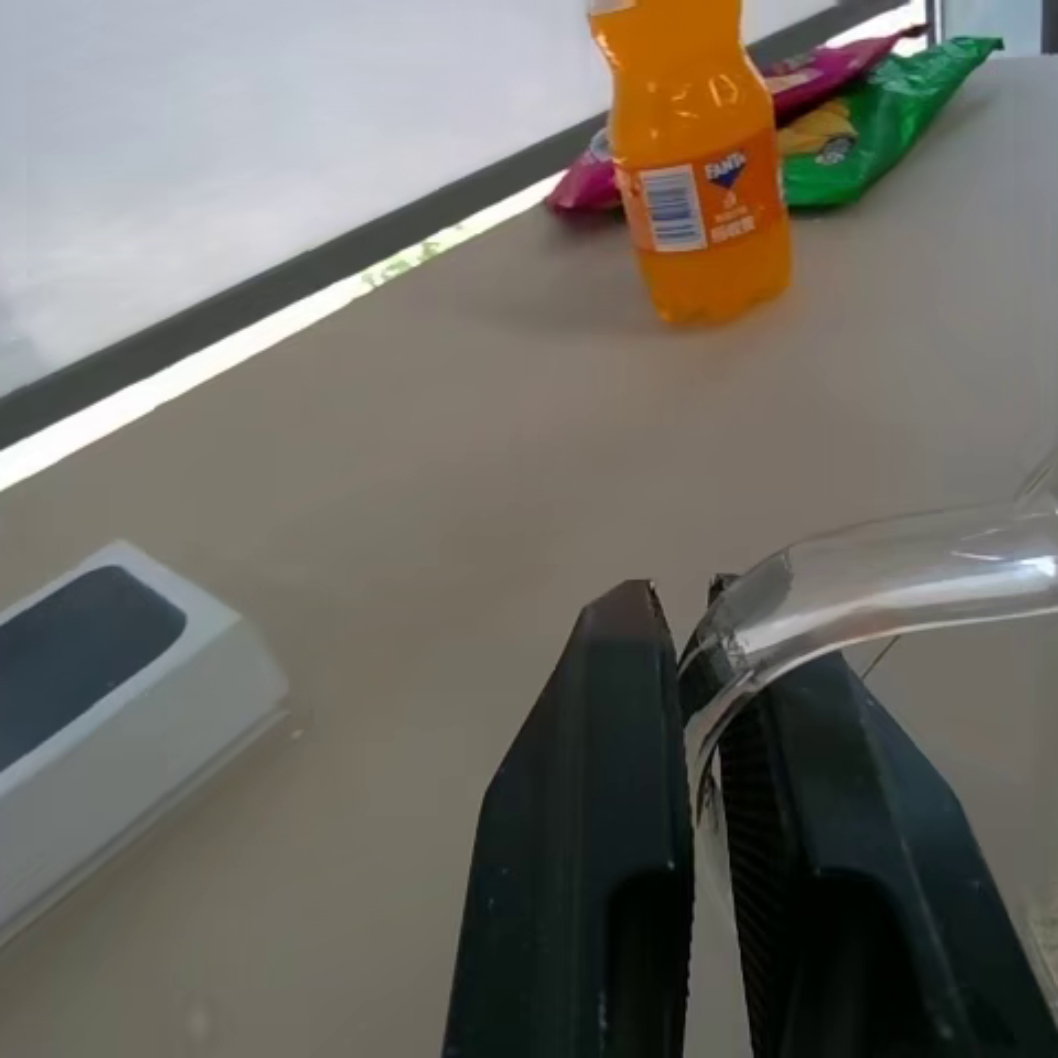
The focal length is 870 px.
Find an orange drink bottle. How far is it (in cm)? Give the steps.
Position in the image: (697, 166)
Edges: (615, 169), (776, 142)
Span in the image = sqrt((776 - 615)**2 + (169 - 142)**2) = 163 px
Real span ~ 6.5 cm
Depth = focal length * real span / span in the image = 870 * 6.5 / 163 = 34.7 cm
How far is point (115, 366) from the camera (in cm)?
60.6
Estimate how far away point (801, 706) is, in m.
0.070
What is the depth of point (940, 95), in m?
0.500
